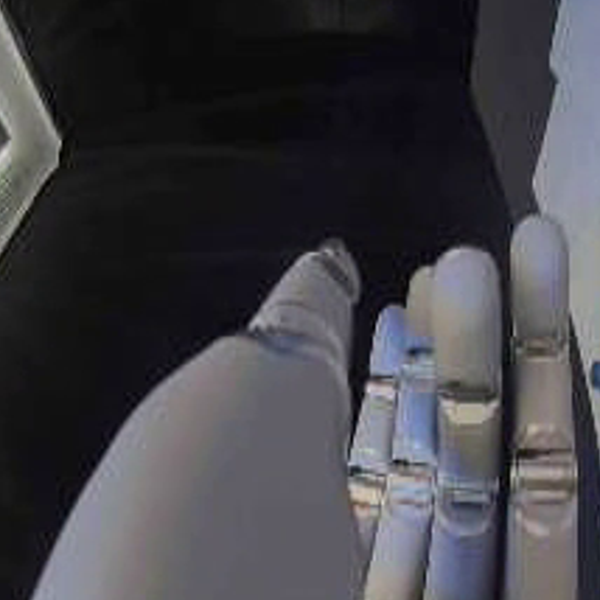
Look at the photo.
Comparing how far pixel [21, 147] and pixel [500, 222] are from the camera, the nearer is pixel [500, 222].
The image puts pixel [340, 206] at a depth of 70cm.
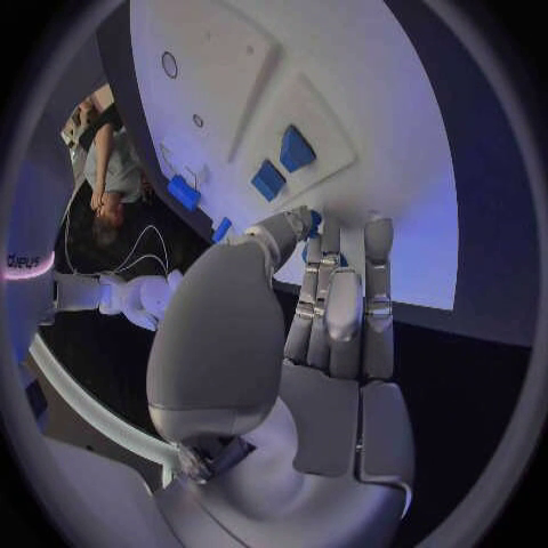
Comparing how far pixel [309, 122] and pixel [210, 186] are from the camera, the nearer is pixel [309, 122].
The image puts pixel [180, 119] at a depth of 11cm.
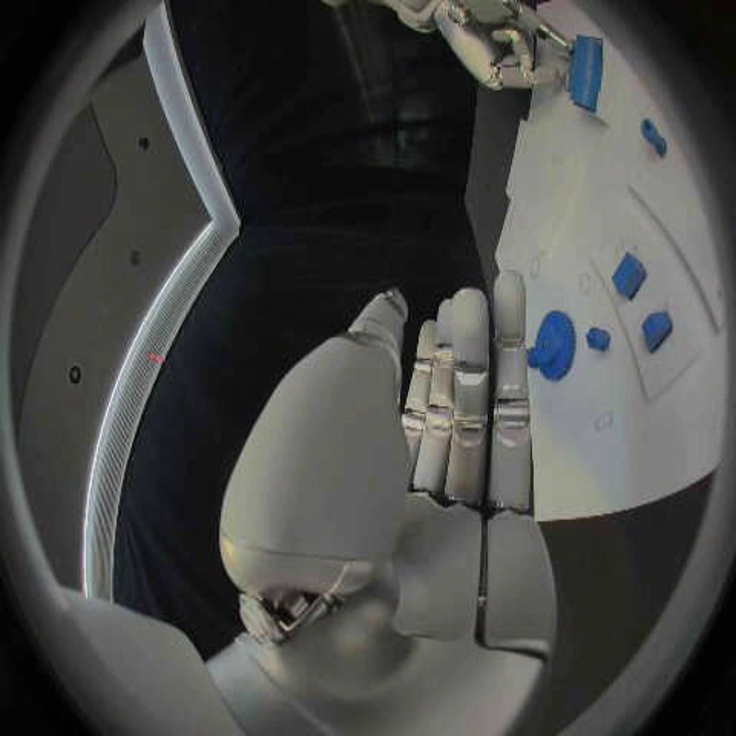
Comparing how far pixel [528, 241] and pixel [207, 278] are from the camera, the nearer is pixel [528, 241].
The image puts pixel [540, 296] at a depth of 21cm.
